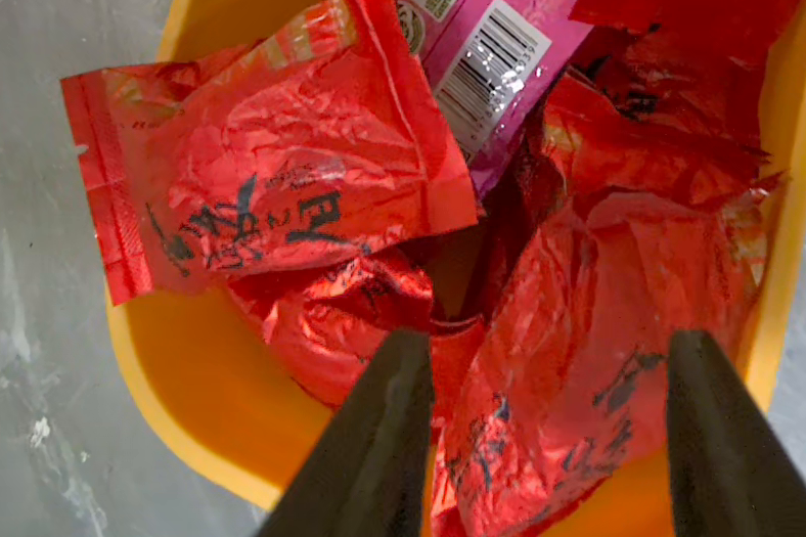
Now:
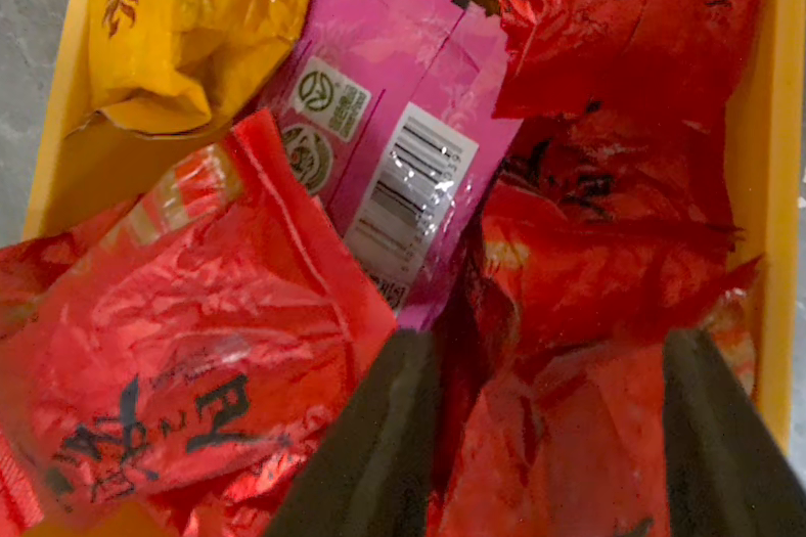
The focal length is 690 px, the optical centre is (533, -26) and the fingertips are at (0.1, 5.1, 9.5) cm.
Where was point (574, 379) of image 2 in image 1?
[619, 225]
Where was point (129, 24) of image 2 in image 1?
out of view
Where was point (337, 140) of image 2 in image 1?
[430, 19]
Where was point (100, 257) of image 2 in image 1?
[239, 72]
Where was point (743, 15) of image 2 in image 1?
out of view
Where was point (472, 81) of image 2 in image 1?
out of view
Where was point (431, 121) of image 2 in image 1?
[513, 15]
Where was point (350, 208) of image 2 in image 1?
[435, 77]
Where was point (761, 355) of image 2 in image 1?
[771, 257]
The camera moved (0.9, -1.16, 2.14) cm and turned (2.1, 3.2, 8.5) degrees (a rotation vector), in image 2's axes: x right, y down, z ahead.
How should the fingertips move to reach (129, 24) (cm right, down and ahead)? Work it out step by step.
In image 1: out of view, so can't triangulate
Depth ≈ 13.7 cm
Right of the camera = (x - centre x) · depth / focal length = (129 - 533) · 13.7 / 690 = -8.0 cm
Down from the camera = (y - centre y) · depth / focal length = (24 - (-26)) · 13.7 / 690 = 1.0 cm
Offset = (right, down, depth) - fingertips = (-8.0, 1.0, 13.7) - (0.1, 5.1, 9.5) = (-8.1, -4.1, 4.2) cm
Would closing now pinch that exact spot? no
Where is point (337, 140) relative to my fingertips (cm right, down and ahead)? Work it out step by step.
In image 1: (430, 19)
Lens distortion: small, but non-square pixels can throw off triangulation
Depth ≈ 14.3 cm
Right of the camera ≈ -4.1 cm
Down from the camera ≈ 3.2 cm
Offset = (right, down, depth) - fingertips = (-4.1, 3.2, 14.3) - (0.1, 5.1, 9.5) = (-4.2, -1.9, 4.8) cm
Would closing now pinch that exact spot? no
